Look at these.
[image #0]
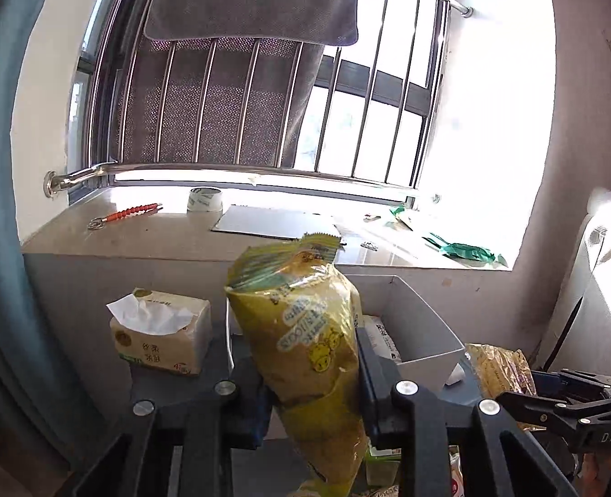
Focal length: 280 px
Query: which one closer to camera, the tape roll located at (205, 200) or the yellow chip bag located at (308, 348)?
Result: yellow chip bag
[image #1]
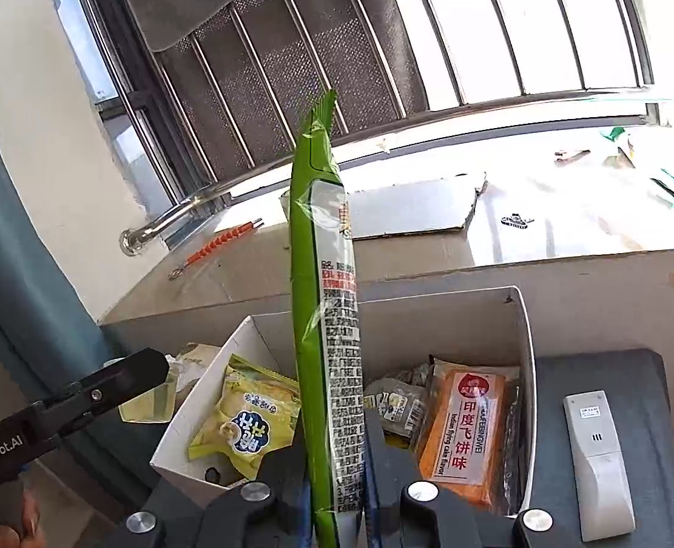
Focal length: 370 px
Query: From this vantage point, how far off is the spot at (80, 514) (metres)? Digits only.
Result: 0.718
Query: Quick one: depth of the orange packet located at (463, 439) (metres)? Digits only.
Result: 0.239
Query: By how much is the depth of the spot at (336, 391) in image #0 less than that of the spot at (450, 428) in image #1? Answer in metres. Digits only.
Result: 0.172
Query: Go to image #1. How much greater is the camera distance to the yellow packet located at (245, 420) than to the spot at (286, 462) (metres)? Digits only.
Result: 0.225
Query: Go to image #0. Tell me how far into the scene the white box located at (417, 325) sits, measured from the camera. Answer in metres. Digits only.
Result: 0.410
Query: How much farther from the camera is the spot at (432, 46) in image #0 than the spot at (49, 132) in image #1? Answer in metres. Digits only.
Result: 0.254
